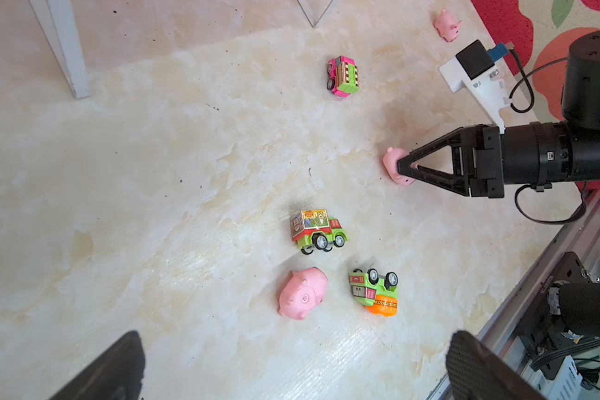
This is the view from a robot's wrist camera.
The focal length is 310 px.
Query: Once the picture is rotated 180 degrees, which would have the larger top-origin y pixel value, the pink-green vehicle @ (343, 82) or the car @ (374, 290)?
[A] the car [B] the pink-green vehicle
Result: B
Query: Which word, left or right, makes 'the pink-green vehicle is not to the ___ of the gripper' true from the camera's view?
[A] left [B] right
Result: A
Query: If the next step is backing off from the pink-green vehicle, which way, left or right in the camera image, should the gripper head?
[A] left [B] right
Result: A
